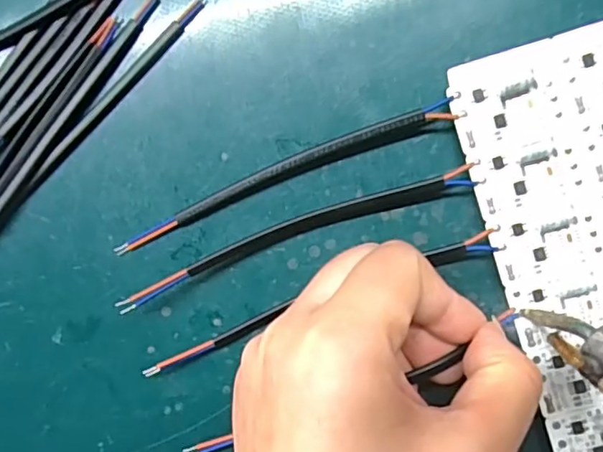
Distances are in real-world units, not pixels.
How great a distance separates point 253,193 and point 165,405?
94mm

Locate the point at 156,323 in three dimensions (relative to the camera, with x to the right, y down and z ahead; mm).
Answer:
(-59, 39, 226)

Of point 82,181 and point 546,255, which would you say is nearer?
point 546,255

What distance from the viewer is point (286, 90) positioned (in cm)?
21.9

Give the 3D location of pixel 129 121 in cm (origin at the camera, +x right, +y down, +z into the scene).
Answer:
(-6.9, -4.2, 22.5)

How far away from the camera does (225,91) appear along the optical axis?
22.0 centimetres

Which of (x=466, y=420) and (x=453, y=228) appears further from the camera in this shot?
(x=453, y=228)

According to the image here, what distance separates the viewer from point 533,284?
0.207 metres

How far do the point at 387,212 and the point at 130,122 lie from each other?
0.109 metres

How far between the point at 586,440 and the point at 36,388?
21.8 cm

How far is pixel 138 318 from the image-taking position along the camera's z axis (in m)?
0.226

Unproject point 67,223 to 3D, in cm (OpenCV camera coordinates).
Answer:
(-9.6, -0.1, 22.9)

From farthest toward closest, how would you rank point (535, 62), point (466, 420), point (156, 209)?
point (156, 209)
point (535, 62)
point (466, 420)

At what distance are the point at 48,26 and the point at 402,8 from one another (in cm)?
13.9

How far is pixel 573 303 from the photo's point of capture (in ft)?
0.676

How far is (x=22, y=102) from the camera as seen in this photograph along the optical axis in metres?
0.224

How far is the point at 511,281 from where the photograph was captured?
20.8 centimetres

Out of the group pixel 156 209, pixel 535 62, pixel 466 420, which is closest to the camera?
pixel 466 420

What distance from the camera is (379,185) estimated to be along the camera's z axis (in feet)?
0.715

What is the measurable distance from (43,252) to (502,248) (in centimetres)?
18.2

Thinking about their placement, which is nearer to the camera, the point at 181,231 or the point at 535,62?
the point at 535,62

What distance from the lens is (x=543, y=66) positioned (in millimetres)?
203

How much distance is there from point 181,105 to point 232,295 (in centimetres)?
7.9
